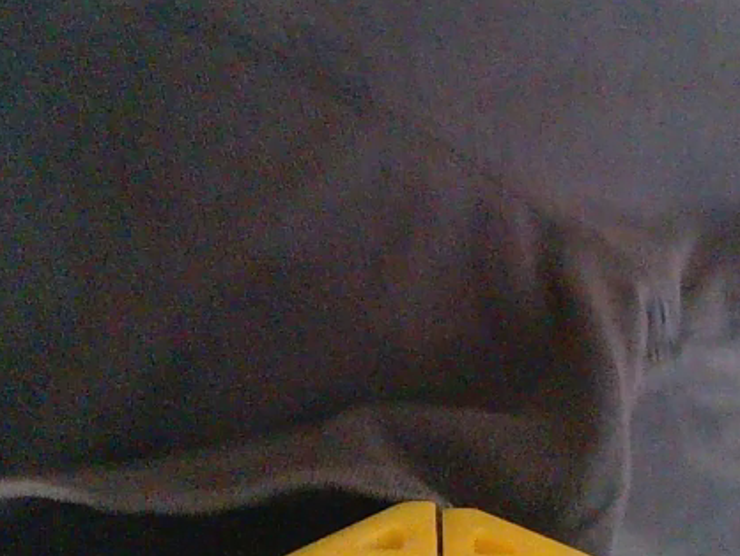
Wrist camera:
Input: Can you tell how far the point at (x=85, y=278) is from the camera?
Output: 14.5 centimetres
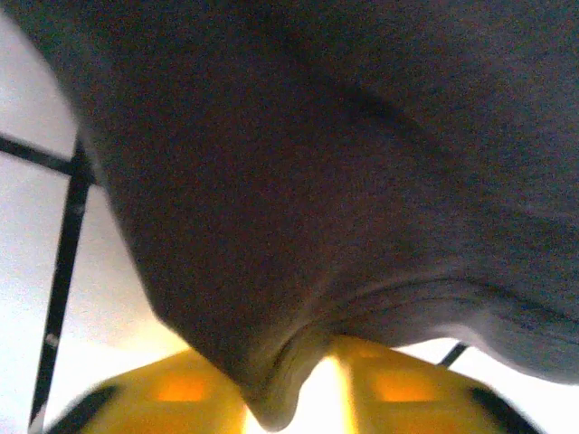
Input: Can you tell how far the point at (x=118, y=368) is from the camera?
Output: 9.7 centimetres
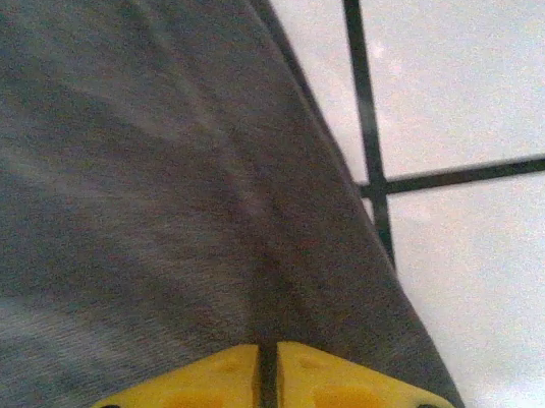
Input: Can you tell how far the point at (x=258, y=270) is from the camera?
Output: 9.2 centimetres
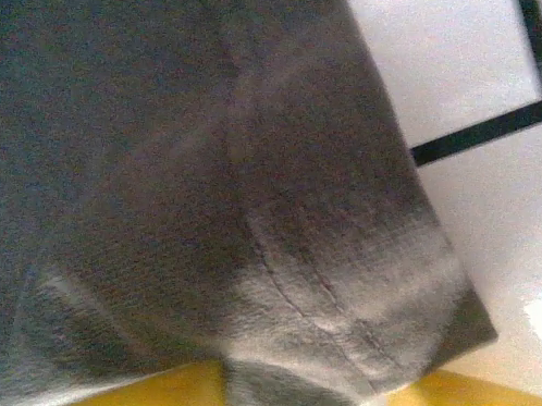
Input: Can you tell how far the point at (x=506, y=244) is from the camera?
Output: 7.7 centimetres
